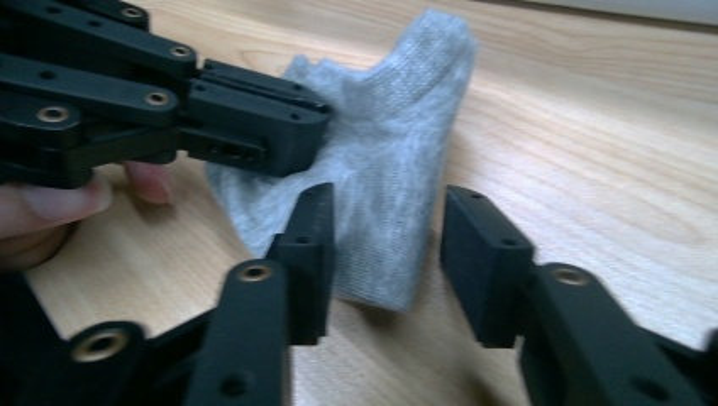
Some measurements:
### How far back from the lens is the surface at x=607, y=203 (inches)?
About 4.2 inches.

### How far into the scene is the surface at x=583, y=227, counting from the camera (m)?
Roughly 0.104 meters.

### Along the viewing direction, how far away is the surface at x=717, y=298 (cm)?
It's roughly 8.8 centimeters from the lens.

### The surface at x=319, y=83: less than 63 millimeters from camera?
No.

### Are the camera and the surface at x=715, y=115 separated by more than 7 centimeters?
Yes.

